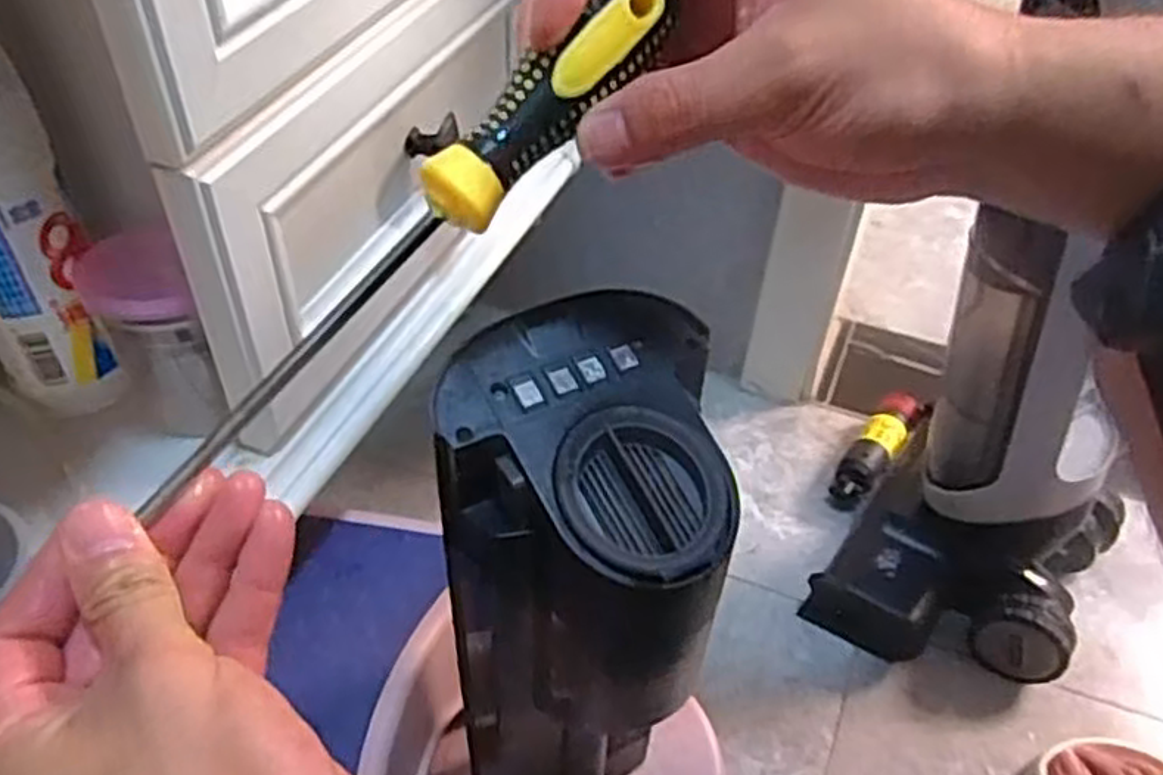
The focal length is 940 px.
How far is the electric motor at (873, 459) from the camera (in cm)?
90.4
